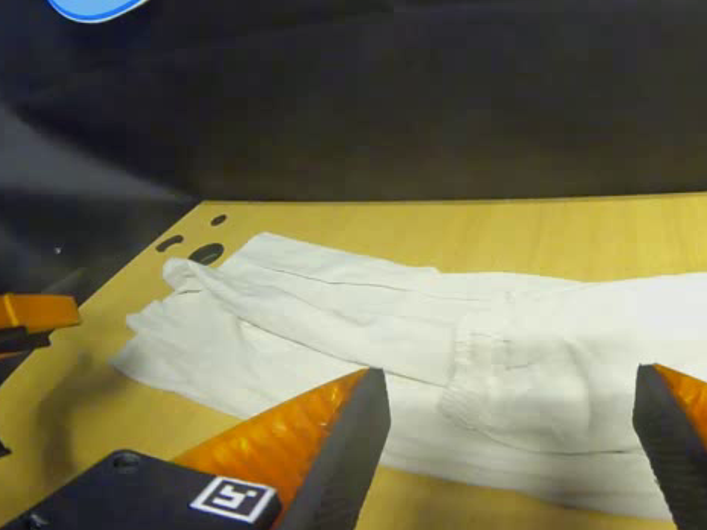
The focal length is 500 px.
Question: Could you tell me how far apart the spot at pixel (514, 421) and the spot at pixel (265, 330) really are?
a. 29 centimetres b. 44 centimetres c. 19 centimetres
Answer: a.

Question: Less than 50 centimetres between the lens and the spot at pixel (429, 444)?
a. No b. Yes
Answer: b.

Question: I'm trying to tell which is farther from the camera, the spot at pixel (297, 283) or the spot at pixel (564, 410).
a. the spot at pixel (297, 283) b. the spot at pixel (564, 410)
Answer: a.

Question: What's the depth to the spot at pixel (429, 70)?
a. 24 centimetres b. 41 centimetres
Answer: b.

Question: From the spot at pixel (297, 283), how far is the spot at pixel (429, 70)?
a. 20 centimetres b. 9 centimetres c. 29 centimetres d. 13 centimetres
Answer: c.

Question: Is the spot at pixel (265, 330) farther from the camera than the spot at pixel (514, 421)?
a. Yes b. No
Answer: a.

